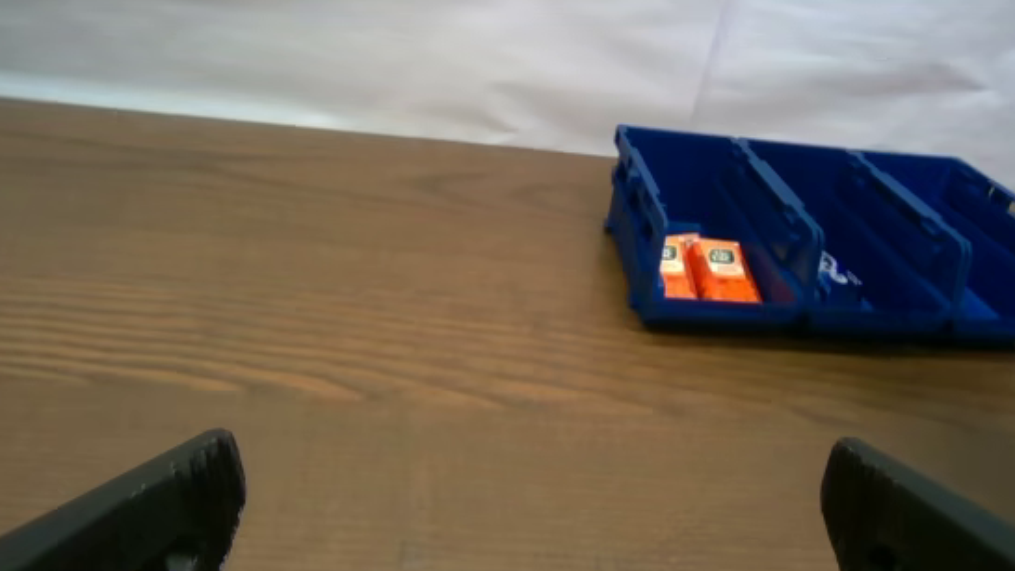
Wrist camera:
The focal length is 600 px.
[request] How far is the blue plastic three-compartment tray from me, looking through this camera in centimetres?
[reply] 38.1 cm.
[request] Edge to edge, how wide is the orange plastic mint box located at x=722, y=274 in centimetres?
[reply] 3.8 cm.
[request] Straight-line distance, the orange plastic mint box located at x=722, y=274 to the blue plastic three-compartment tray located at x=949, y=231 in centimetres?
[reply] 14.3 cm.
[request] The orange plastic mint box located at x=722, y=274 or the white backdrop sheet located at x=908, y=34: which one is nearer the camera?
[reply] The orange plastic mint box.
